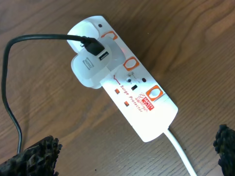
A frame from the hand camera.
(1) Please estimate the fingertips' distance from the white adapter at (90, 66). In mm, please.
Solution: approximately 131mm
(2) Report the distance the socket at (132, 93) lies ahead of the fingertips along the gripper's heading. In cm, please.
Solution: approximately 12.7cm
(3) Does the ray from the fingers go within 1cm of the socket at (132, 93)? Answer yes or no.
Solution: no
